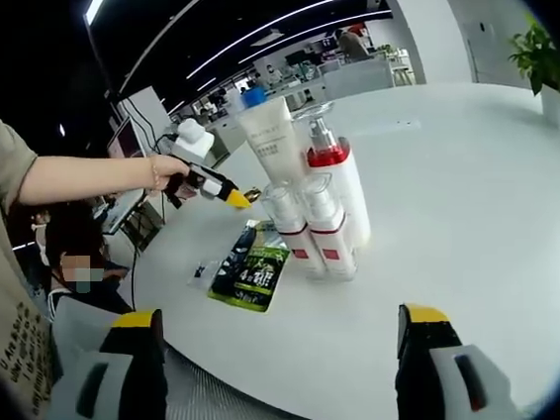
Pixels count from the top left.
Point x=308, y=121 and the white tube at x=273, y=139 differ in depth, and the closer of them is point x=308, y=121.
From the look of it, the sachet at x=251, y=262 is 11.4 inches from the camera.
Point x=274, y=67 appears at a camera distance of 166.3 inches.
In the comparison between point x=422, y=150 and point x=318, y=193, the closer to the camera is point x=318, y=193.
Point x=301, y=376 sits 5.7 inches from the camera.
Comparing point x=246, y=45 and point x=330, y=91, the smaller distance from the camera belongs to point x=330, y=91.
